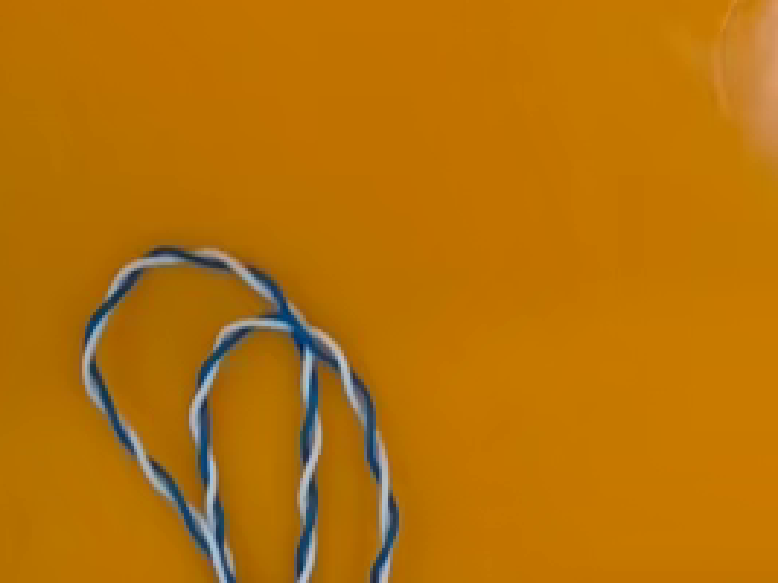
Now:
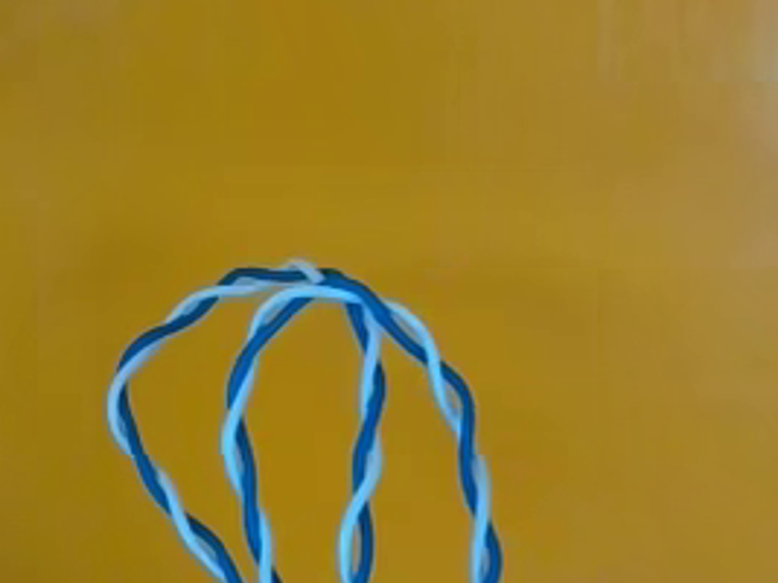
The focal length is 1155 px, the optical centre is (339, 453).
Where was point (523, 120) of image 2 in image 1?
[114, 323]
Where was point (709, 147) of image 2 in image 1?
[289, 295]
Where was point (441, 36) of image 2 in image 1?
[17, 273]
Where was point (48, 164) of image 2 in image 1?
out of view
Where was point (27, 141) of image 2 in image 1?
out of view
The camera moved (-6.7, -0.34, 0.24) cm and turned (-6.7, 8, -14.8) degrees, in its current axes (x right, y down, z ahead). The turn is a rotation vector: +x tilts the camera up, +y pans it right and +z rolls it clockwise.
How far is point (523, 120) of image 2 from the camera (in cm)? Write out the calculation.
Same point in image 1: (114, 323)
Lens distortion: small
Corrected for the turn = (114, 323) rotated by (6.7, -8, 14.8) degrees = (-3, 99)
Shift in x = -3 - 523 = -526 px
Pixels from centre = -3 - 339 = -342 px
Depth = (focal length * move right - pixels from centre * move ahead) / shift = (1155 * (-6.7) - (-342) * 0.24) / (-526) = (-7738.5 - (-82.08)) / (-526) = -7656.42 / (-526) = 14.6 cm
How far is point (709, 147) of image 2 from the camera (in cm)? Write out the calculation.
Same point in image 1: (289, 295)
Lens distortion: small
Corrected for the turn = (289, 295) rotated by (6.7, -8, 14.8) degrees = (186, 124)
Shift in x = 186 - 709 = -523 px
Pixels from centre = 186 - 339 = -153 px
Depth = (focal length * move right - pixels from centre * move ahead) / shift = (1155 * (-6.7) - (-153) * 0.24) / (-523) = (-7738.5 - (-36.72)) / (-523) = -7701.78 / (-523) = 14.7 cm
